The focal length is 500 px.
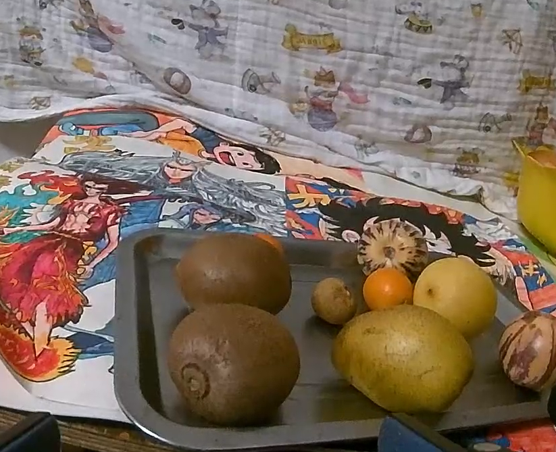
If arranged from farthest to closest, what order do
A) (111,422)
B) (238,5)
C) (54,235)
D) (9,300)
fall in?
(238,5)
(54,235)
(9,300)
(111,422)

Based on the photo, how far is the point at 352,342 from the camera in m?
0.239

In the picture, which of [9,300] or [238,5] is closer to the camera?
[9,300]

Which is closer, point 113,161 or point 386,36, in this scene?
point 113,161

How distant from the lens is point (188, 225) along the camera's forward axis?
0.386 m

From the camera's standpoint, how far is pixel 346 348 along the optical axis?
0.789 feet

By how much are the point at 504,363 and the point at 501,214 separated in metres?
0.398

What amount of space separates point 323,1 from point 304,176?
8.55 inches

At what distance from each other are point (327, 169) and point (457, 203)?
0.181m

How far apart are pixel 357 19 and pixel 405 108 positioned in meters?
0.127

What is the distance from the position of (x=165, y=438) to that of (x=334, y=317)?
0.149 metres

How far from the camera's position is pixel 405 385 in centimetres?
21.9

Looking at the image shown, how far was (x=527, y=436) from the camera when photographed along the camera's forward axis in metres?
0.243

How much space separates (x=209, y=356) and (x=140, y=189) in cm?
25.3

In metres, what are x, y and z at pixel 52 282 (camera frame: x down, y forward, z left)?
(0.033, 0.286, 0.139)

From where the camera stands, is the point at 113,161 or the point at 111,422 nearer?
the point at 111,422

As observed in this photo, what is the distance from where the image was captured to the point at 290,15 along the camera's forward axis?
0.567 metres

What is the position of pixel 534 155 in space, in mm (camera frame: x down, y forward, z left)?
(-98, 577, -327)

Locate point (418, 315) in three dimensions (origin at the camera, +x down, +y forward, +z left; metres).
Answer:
(0.042, 0.238, -0.070)

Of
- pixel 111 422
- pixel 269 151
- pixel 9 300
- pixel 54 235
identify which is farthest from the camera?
pixel 269 151

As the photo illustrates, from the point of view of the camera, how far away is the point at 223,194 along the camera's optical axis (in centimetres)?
47.2

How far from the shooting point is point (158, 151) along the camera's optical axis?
1.723 ft

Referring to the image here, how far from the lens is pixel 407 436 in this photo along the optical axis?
0.114m
